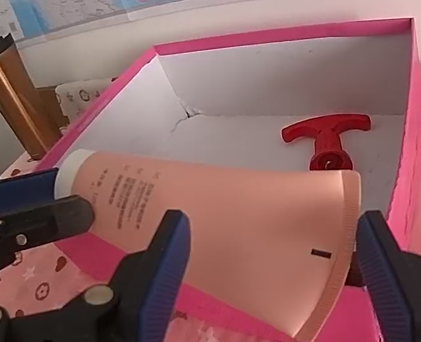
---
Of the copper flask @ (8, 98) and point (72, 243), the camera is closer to point (72, 243).
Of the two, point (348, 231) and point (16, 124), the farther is point (16, 124).
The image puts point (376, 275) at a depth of 3.5 inches.
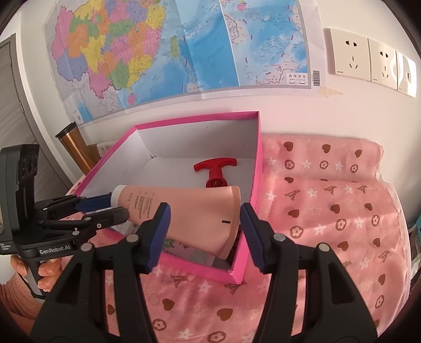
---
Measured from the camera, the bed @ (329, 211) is 7.5 inches away.
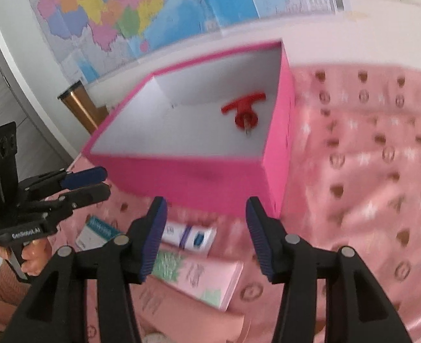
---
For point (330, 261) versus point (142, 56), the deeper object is point (142, 56).
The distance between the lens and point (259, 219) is 3.8 inches.
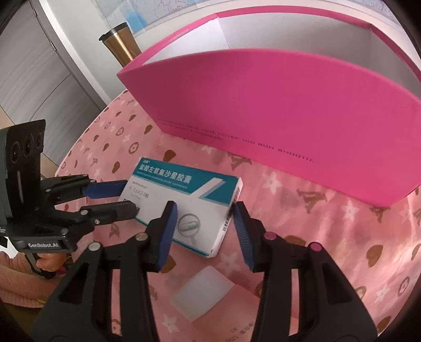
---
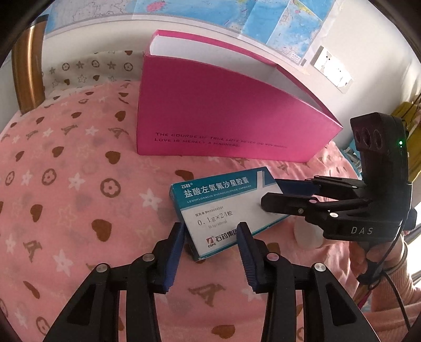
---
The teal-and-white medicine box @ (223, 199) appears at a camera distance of 5.4 inches.
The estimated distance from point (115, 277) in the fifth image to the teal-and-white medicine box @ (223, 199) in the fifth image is 4.0 inches.
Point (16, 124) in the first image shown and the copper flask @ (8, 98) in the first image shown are 1.8 inches apart.
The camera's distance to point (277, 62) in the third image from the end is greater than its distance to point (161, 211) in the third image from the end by 6.4 inches.
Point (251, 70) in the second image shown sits 9.1 inches from the camera.
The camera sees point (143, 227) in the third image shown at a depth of 3.4 inches.
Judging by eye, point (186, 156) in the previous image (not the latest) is 7.0 inches from the camera.
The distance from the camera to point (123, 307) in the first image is 3.1 inches.
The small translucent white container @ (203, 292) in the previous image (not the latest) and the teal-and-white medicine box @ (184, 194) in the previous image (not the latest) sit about 3.1 inches from each other.
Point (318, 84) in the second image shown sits 7.8 inches from the camera.
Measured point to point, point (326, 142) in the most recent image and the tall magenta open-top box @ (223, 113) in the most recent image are 7.9 inches apart.
